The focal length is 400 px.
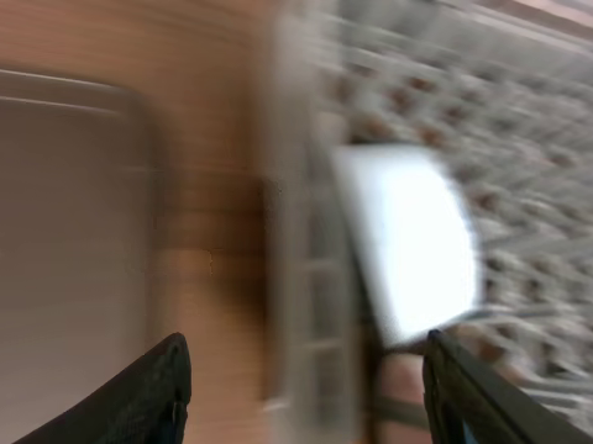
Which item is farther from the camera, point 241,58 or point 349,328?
point 241,58

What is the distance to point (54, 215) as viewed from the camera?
0.241 metres

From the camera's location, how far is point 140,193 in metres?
0.262

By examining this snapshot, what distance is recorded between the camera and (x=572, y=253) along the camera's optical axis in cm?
37.8

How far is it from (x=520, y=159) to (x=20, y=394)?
0.424 metres

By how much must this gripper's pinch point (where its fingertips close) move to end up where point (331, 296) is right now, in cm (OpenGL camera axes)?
(1.7, -0.2, -10.1)

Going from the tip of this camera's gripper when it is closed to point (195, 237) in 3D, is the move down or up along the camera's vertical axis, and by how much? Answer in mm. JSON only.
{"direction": "up", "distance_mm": 24}

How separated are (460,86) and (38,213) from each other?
1.180ft

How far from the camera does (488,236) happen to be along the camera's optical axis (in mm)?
342

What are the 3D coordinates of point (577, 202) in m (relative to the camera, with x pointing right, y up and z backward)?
(0.282, 0.019, -0.397)

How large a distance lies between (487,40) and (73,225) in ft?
1.226

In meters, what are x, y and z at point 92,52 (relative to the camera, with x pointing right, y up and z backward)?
(-0.144, 0.120, -0.280)

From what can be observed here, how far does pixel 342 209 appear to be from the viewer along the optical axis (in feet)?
0.645

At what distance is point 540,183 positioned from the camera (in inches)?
15.01

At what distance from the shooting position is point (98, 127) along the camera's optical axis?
0.865 feet

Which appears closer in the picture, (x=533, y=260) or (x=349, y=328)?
(x=349, y=328)

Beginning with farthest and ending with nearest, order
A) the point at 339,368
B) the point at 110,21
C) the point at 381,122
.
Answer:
the point at 381,122 > the point at 110,21 > the point at 339,368

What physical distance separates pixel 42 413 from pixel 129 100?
20.0cm

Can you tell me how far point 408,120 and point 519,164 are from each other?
0.392 ft

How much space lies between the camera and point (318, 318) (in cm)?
19.9

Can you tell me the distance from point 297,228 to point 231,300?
0.079 meters

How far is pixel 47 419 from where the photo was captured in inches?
8.39

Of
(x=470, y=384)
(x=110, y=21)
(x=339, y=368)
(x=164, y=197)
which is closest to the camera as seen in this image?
(x=470, y=384)

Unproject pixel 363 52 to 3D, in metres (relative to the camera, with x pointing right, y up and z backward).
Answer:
(0.059, 0.148, -0.346)

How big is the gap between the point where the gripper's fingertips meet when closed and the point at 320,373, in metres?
0.105

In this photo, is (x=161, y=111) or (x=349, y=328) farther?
(x=161, y=111)

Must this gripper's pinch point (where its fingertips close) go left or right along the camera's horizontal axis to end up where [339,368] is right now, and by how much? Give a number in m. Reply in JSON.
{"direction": "right", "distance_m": 0.020}
